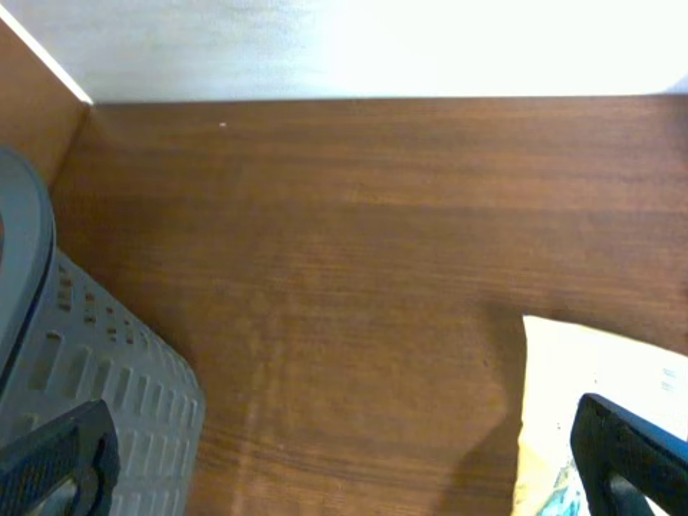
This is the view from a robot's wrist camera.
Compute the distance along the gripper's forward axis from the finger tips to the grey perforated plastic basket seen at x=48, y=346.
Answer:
About 105 mm.
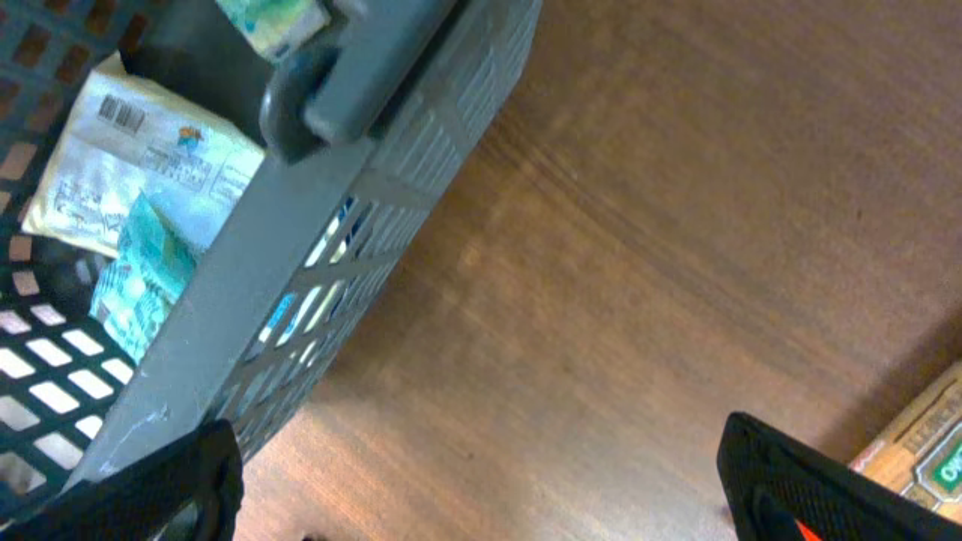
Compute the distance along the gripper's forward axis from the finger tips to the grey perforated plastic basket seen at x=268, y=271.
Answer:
About 55 mm.
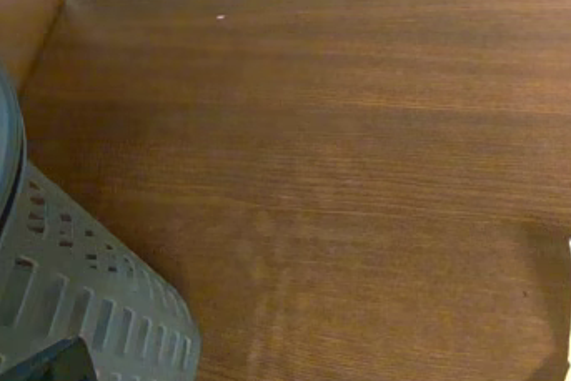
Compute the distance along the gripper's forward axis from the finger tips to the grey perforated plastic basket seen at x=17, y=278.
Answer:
About 104 mm.
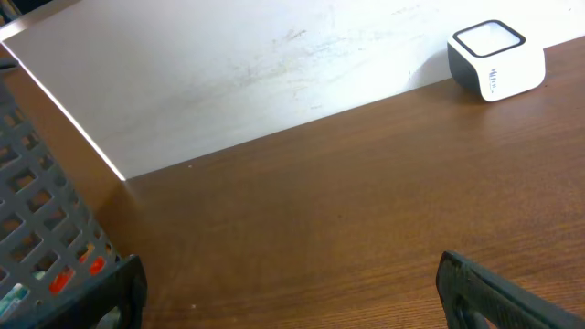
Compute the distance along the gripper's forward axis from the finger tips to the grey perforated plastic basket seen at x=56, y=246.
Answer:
About 130 mm.
